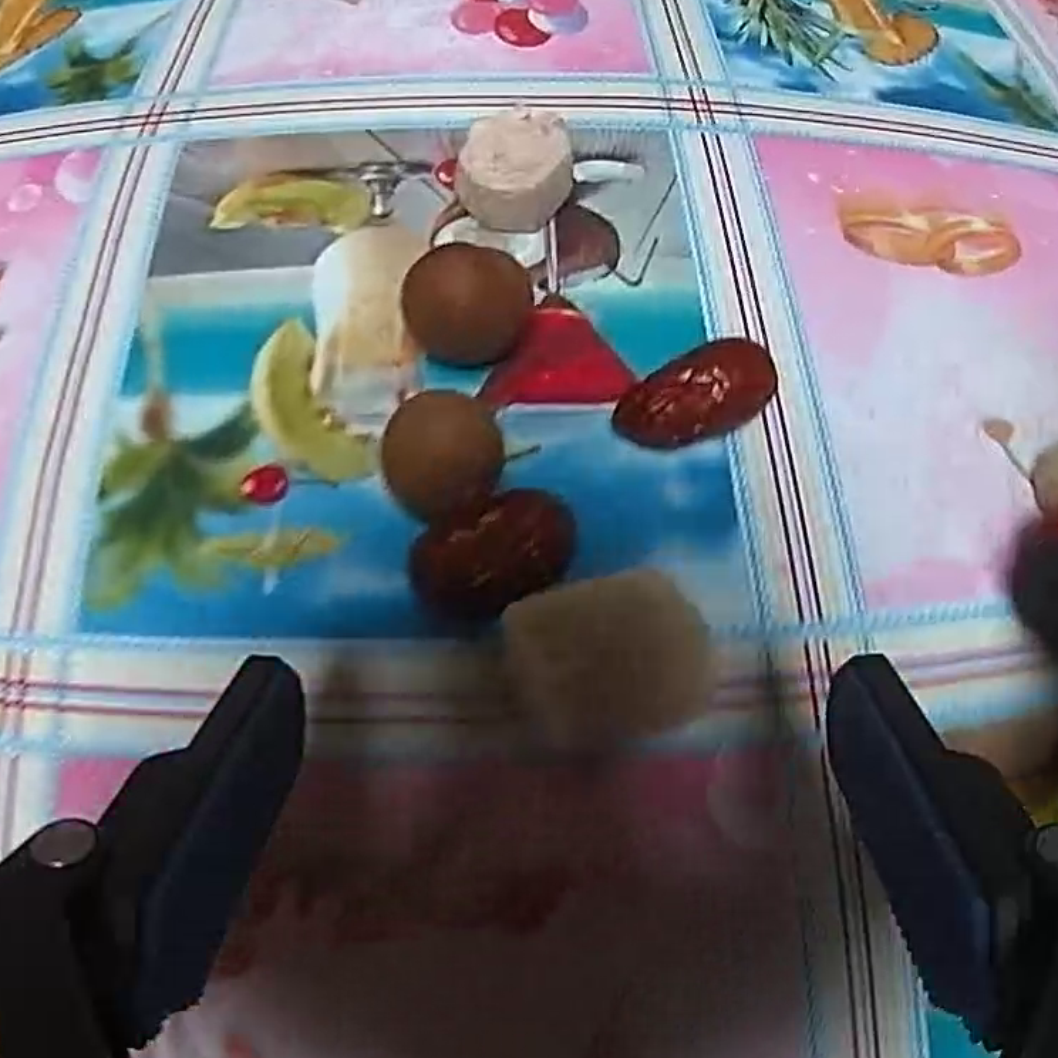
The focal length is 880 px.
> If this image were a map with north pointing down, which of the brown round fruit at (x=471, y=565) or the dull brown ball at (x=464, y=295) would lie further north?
The brown round fruit.
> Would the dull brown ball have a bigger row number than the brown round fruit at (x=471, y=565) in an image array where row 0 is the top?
No.
